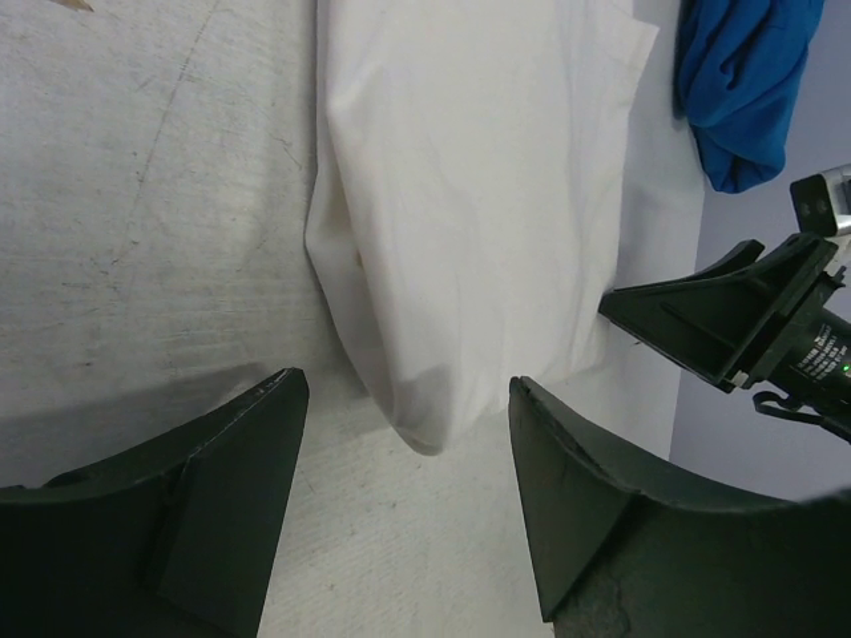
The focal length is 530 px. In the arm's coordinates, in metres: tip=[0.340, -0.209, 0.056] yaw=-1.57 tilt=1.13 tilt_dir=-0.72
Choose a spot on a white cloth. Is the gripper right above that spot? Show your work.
White cloth: at (466, 218)
Where the gripper would land: (309, 365)
Error right in the image ≈ 0.057 m
Error up in the image ≈ 0.050 m
Image right, in the arm's axes = (cos(yaw), sin(yaw)) = (cos(-1.57), sin(-1.57)) = (0.001, -1.000)
Image up, in the arm's axes = (-sin(yaw), cos(yaw)) = (1.000, 0.001)
Move = error right × image right + error up × image up = 0.057 × (0.001, -1.000) + 0.050 × (1.000, 0.001) = (0.050, -0.057) m
Goal = tip + move = (0.340, -0.209) + (0.050, -0.057) = (0.390, -0.266) m
Distance to move = √(0.050² + (-0.057)²) = 0.076 m
Lined up (within 0.02 m)? 0.076 ≥ 0.02, so no
